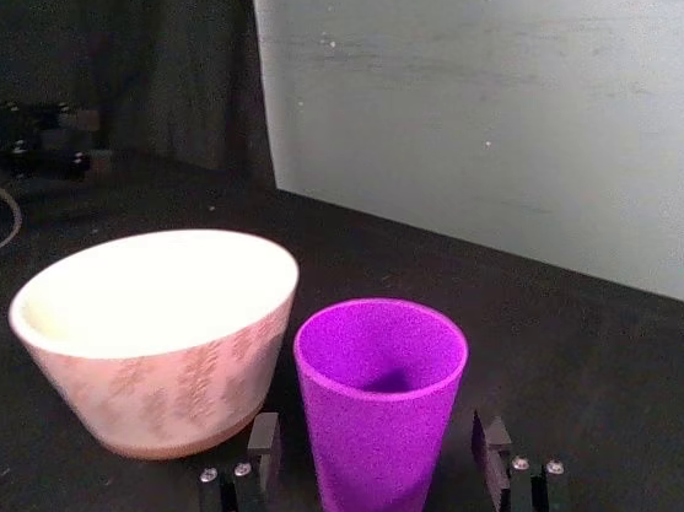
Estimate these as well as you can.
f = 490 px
### Based on this photo, what's the distance between the cup @ (x=381, y=361) and the bowl @ (x=154, y=330) (cm)?
15.4 centimeters

### The bowl and the cup @ (x=381, y=361): which of them is farther from the lens?
the bowl

### What gripper opening do I need for the bowl (cm)?
10.8 centimeters

